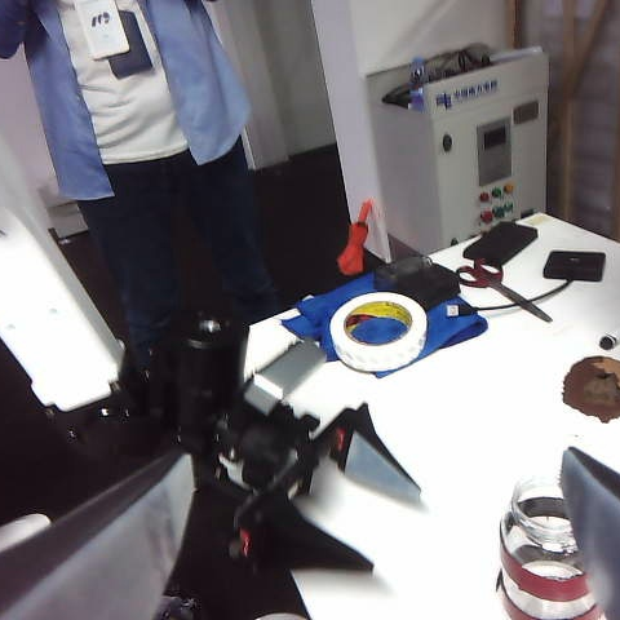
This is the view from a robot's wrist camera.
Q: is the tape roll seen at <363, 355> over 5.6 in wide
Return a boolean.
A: False
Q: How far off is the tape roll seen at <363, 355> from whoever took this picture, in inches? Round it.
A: 27 in.
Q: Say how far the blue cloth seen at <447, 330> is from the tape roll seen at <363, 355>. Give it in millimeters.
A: 111 mm.
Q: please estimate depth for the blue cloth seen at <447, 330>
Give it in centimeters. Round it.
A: 72 cm.
